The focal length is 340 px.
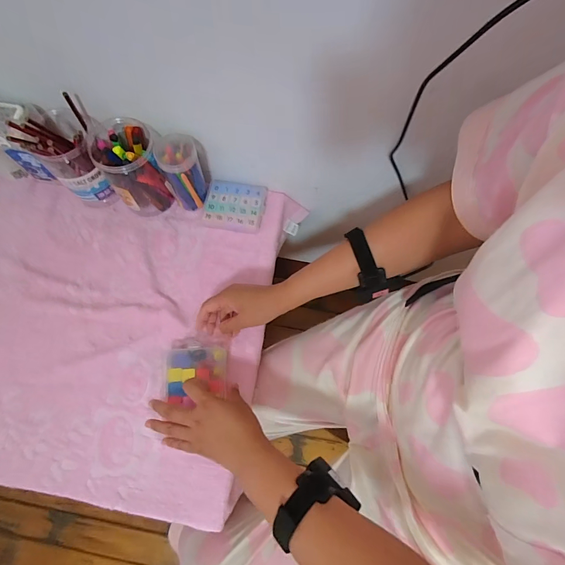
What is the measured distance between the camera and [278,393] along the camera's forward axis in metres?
0.546

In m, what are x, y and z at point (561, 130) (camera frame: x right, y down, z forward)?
(0.180, -0.098, 0.217)

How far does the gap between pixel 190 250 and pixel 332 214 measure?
298 millimetres

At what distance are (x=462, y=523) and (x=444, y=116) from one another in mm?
474

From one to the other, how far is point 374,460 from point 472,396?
26.9 cm

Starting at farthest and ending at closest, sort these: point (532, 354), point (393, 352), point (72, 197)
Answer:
point (72, 197), point (393, 352), point (532, 354)

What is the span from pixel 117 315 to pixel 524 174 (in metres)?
0.580

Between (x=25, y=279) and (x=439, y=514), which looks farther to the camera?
(x=25, y=279)

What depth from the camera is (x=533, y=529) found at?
205mm

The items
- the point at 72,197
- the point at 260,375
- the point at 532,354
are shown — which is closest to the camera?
the point at 532,354

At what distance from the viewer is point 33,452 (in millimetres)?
518

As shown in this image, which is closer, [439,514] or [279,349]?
[439,514]

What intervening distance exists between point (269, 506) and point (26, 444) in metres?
0.425

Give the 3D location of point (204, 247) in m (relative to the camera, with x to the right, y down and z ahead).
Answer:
(-0.146, -0.066, 0.633)

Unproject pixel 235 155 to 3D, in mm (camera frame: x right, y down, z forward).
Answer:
(-83, -224, 594)

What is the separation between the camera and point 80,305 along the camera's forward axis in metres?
0.587

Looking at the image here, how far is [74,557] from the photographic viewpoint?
36.41 inches

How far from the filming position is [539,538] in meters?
0.201

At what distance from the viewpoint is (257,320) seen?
49.2 cm

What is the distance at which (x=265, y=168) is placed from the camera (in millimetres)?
608

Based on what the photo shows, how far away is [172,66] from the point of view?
1.516ft

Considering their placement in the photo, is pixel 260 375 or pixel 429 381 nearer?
pixel 429 381

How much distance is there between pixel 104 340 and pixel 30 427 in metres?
0.167
